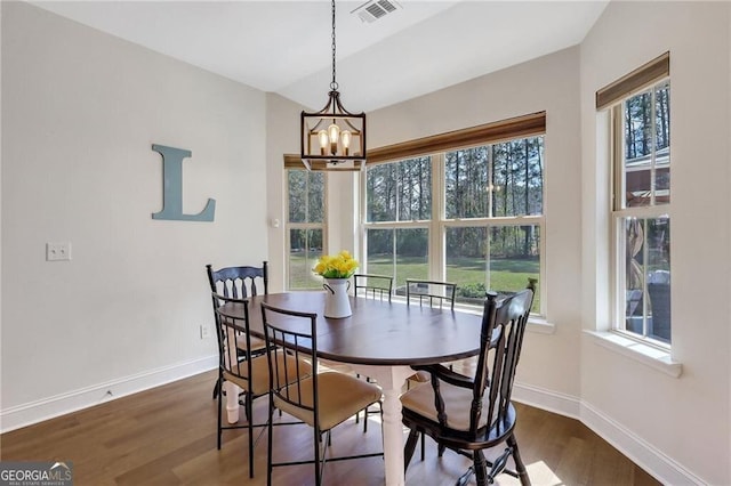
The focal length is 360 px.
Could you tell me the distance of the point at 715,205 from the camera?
1.55 meters

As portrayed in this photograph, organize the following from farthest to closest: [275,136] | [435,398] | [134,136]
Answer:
[275,136], [134,136], [435,398]

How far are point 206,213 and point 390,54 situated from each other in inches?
82.8

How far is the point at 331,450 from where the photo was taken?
2080mm

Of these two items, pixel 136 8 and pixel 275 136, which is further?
pixel 275 136

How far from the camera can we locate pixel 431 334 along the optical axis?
1.74 metres

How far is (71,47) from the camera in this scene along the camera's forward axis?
2506 millimetres

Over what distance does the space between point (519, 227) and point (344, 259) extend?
61.8 inches

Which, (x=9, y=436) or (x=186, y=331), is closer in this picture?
(x=9, y=436)

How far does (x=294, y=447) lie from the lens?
82.4 inches

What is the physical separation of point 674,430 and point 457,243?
186 centimetres

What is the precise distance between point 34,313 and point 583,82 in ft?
13.1

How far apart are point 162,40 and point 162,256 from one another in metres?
1.70

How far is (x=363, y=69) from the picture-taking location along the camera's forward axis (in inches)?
120

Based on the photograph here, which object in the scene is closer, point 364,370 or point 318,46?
point 364,370

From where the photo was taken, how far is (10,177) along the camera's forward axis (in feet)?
7.43

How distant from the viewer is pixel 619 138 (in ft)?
7.43

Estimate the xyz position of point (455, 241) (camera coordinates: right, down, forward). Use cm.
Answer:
(81, -2, 323)

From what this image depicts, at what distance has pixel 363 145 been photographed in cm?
207

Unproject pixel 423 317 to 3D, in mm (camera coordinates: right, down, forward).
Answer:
(339, 440, 2098)

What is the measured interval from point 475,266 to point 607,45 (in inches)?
69.0

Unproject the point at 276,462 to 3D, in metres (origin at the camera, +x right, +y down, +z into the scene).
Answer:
(-0.49, 1.22, 1.97)

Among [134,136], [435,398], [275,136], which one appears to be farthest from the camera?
[275,136]
